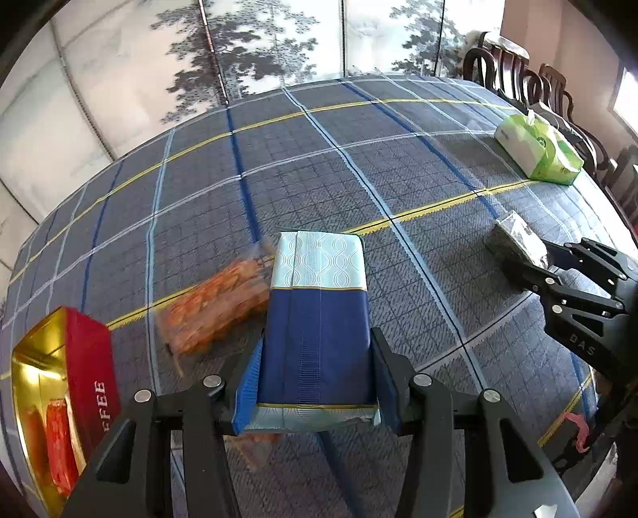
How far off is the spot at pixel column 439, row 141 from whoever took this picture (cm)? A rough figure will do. 24 cm
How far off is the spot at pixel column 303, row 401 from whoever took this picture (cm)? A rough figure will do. 9 cm
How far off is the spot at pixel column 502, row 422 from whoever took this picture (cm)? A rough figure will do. 5 cm
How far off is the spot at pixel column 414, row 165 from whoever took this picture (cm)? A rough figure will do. 22 cm
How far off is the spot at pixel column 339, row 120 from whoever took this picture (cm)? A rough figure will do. 27 cm
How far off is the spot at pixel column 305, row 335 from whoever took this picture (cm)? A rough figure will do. 10 cm
